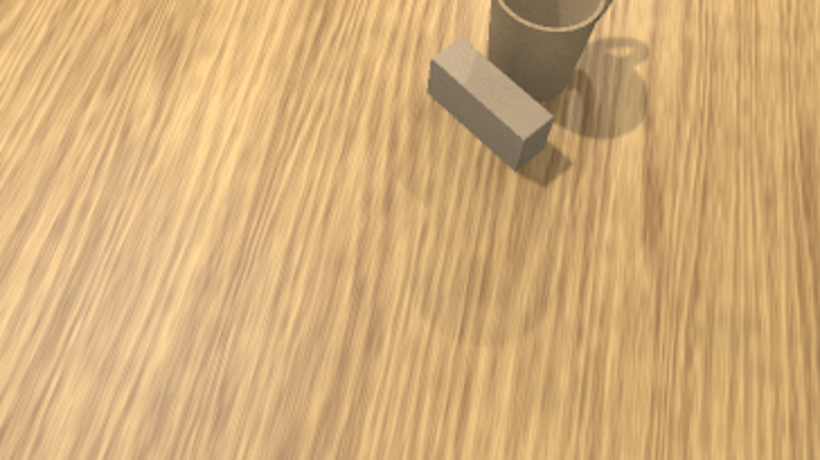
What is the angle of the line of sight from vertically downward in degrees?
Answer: about 29 deg
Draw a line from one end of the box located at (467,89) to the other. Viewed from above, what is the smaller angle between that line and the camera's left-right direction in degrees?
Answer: about 47 deg
